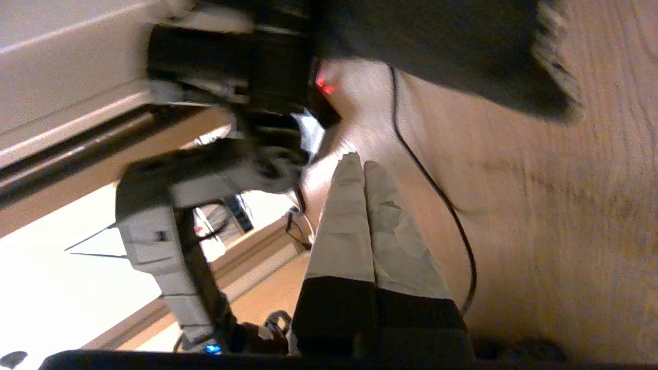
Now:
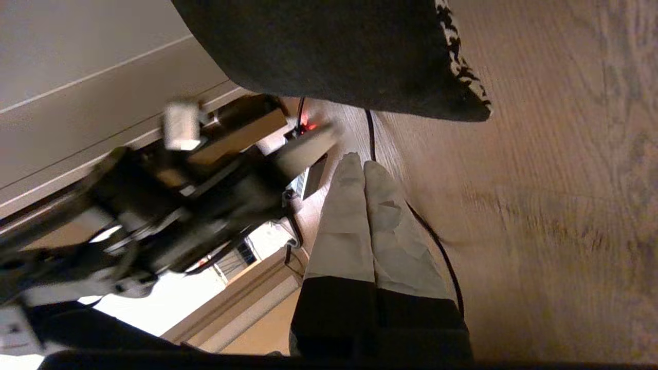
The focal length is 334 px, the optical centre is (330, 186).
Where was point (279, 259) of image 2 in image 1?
[280, 227]
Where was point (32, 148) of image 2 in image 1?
[46, 89]
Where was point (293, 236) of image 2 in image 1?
[295, 203]
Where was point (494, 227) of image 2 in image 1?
[515, 196]
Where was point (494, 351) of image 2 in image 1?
[496, 320]
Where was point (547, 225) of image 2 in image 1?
[572, 193]
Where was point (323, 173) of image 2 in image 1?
[334, 139]
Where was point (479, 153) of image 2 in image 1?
[510, 117]
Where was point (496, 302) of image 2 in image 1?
[505, 272]
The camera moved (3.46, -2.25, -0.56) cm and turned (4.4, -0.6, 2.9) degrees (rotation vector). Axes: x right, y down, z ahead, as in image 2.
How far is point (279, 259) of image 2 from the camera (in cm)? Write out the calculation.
In image 1: (280, 227)
Lens distortion: small
With the camera's turn undone = (280, 227) rotated by (-4.4, 0.6, -2.9) degrees = (286, 256)
Shift in x = 286 - 279 = 7 px, too small to triangulate
Estimated depth ~ 160.2 cm
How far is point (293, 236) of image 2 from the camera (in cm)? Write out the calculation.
In image 1: (295, 203)
Lens distortion: small
With the camera's turn undone = (295, 203) rotated by (-4.4, 0.6, -2.9) degrees = (300, 231)
Shift in x = 300 - 293 = 7 px, too small to triangulate
Estimated depth ~ 142.0 cm
